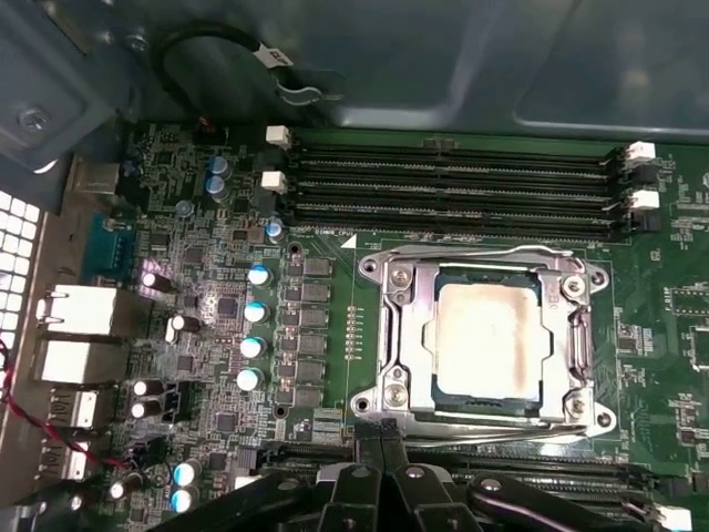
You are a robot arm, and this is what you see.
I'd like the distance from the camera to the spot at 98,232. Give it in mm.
I'd say 179 mm.

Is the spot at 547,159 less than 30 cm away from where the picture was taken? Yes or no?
Yes

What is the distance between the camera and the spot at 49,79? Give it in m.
0.123 m from the camera.

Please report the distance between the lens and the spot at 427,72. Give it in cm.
Looks like 16.3 cm.

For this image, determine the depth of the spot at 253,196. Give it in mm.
191 mm.

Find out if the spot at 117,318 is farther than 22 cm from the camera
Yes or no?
No

